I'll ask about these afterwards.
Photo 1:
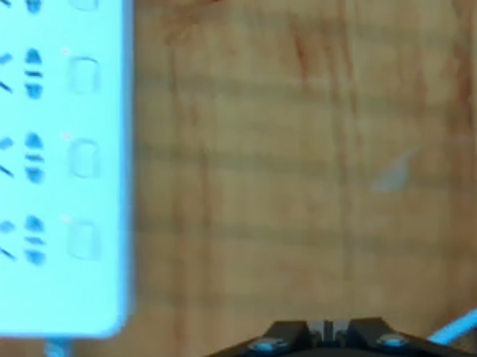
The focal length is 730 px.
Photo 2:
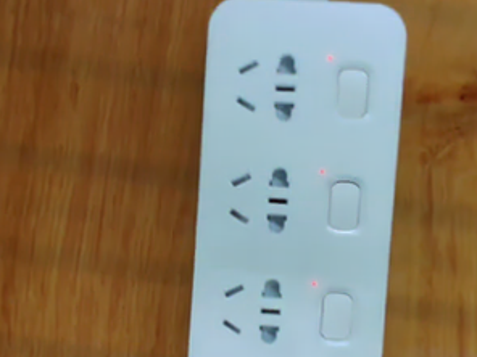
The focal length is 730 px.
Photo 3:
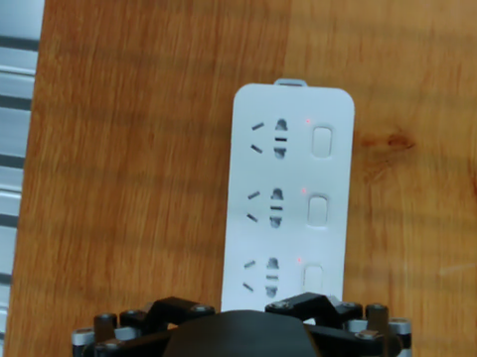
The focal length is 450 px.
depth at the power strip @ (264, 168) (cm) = 27
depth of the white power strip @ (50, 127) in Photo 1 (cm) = 39
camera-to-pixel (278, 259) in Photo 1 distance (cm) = 42
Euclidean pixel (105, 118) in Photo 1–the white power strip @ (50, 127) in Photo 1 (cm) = 3
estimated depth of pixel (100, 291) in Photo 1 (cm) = 39
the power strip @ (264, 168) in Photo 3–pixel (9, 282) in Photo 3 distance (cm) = 19
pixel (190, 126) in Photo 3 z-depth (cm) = 30
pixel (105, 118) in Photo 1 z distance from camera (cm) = 38
